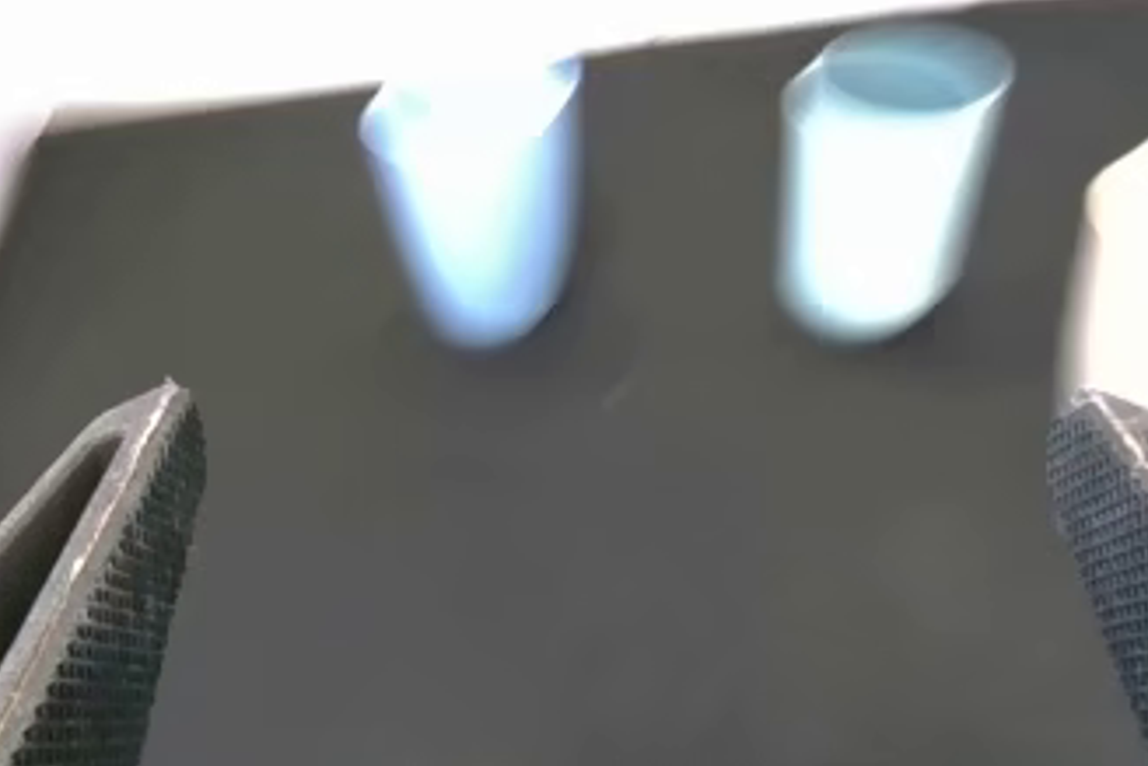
**Question:** Which direction, right or left, gets the blue tumbler over to the teal-green cup?
(a) right
(b) left
**Answer:** a

**Question:** With an aperture of 200 millimeters, is the gripper too narrow for the teal-green cup?
(a) No
(b) Yes
**Answer:** a

**Question:** If the gripper fingers can only open to 200 millimeters, is the blue tumbler narrow enough to fit between them?
(a) Yes
(b) No
**Answer:** a

